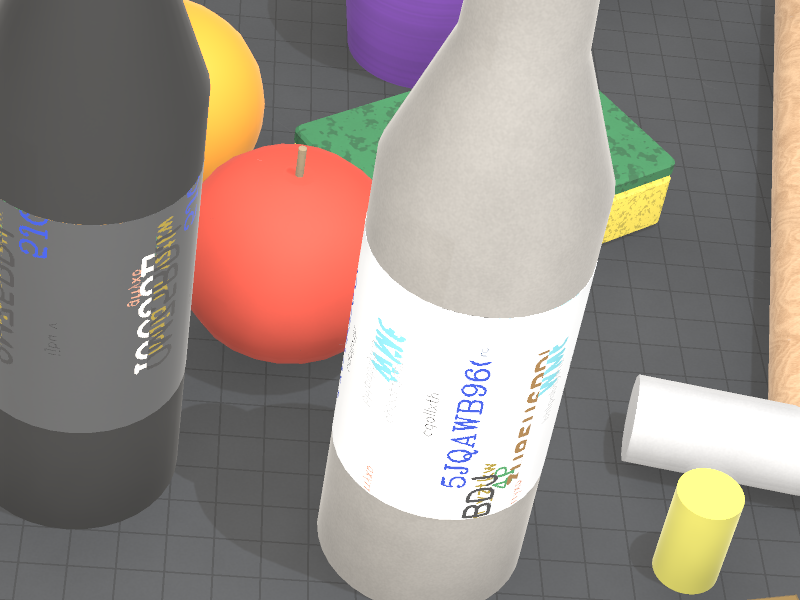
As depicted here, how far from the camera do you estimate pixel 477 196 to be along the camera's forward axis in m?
0.494

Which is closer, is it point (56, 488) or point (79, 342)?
point (79, 342)

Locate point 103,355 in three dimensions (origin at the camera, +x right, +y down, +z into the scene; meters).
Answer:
(-0.078, 0.015, 0.551)

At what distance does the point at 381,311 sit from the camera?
529mm

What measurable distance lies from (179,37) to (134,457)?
0.134 meters

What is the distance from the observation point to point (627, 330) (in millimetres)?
689

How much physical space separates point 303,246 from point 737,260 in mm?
181

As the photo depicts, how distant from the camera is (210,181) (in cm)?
63.4

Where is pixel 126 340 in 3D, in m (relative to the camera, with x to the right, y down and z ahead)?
(-0.072, 0.011, 0.551)

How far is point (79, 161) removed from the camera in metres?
0.505

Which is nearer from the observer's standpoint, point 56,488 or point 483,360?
point 483,360

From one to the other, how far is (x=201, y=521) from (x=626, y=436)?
0.133m

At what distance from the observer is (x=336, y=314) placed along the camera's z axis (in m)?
0.622

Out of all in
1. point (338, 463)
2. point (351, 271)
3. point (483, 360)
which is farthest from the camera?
point (351, 271)

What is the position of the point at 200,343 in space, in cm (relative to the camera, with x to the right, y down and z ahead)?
(-6.3, 1.4, 65.8)

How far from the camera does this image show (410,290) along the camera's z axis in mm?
516

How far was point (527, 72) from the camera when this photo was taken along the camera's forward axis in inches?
18.92

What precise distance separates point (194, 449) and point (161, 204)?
4.76 inches

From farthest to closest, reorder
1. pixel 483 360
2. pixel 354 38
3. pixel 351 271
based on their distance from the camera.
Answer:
1. pixel 354 38
2. pixel 351 271
3. pixel 483 360

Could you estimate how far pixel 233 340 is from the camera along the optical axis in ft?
2.071

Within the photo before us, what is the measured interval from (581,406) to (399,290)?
0.156m

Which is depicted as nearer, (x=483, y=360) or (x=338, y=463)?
(x=483, y=360)

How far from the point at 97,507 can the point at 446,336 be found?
131 millimetres
